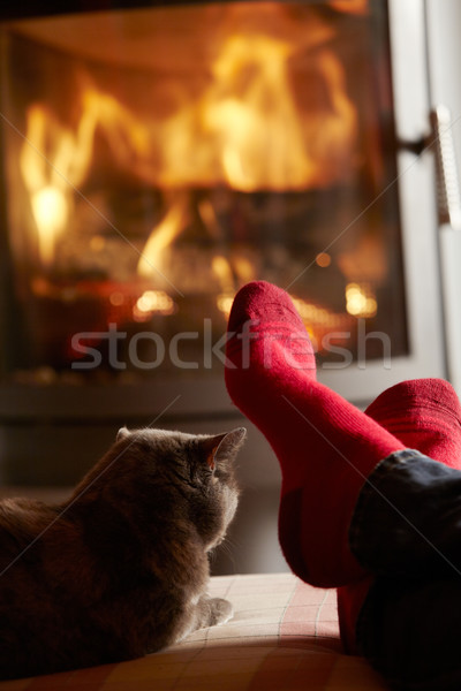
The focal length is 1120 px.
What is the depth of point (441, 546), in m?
0.69
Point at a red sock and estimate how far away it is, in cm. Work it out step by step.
Position in the image: (302, 433)
Endpoints: (254, 283), (350, 581)
Apparent size = sqrt((350 - 254)**2 + (581 - 283)**2) = 313 px
Physical size ~ 23.0 cm
Distance = focal length * physical size / apparent size = 1120 * 23.0 / 313 = 82.3 cm
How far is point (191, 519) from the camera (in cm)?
88.7
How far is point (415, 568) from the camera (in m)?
0.69
